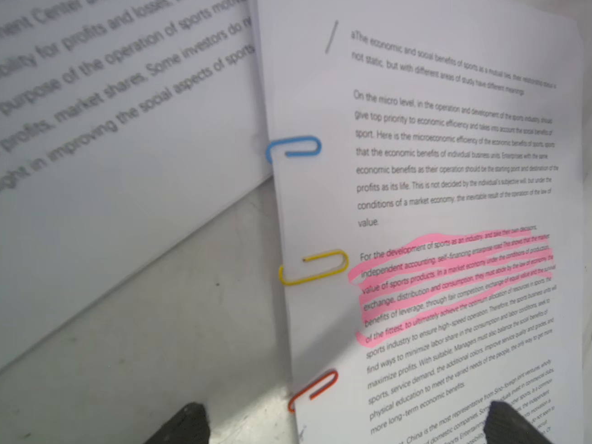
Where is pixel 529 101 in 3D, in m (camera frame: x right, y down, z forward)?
(0.128, -0.062, 0.155)

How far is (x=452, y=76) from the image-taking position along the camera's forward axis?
13.3 cm

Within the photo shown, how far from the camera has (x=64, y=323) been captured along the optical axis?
0.09 m

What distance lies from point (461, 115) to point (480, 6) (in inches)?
1.92

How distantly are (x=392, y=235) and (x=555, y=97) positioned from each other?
0.14 meters

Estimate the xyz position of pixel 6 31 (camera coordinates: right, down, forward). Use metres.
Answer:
(-0.064, -0.040, 0.082)

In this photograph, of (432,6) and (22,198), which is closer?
(22,198)

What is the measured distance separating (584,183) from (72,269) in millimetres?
266

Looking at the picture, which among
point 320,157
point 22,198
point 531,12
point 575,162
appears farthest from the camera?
point 575,162

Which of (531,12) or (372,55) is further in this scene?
(531,12)

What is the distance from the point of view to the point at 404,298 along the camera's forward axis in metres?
0.13

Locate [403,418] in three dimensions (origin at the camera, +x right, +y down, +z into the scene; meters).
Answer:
(0.049, 0.084, 0.128)

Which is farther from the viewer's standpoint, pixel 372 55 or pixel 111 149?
pixel 372 55

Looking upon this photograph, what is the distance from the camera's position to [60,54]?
0.09m

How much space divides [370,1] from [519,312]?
166 millimetres

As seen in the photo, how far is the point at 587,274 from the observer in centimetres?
18.6

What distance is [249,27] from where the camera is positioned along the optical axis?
10.1 centimetres

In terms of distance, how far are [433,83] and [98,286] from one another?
139 mm

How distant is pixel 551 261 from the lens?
16.8cm

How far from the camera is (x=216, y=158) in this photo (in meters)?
0.10

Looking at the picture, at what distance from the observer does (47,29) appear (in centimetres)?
8.4

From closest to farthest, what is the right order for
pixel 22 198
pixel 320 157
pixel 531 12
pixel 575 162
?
pixel 22 198 < pixel 320 157 < pixel 531 12 < pixel 575 162

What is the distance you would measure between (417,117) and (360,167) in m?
0.04
